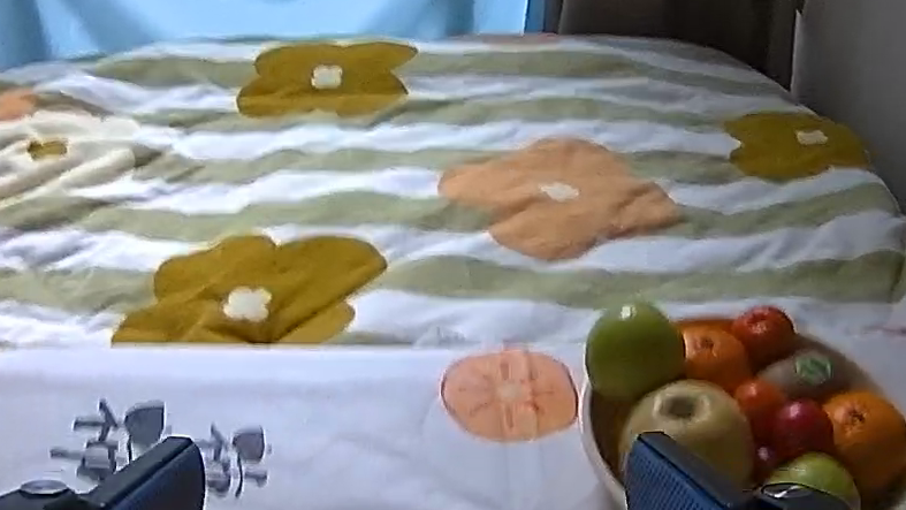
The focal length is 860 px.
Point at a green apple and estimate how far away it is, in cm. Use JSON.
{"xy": [637, 349], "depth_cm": 44.3}
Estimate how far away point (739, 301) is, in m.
0.882
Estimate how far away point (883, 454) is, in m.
0.398
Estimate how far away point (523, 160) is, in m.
1.129
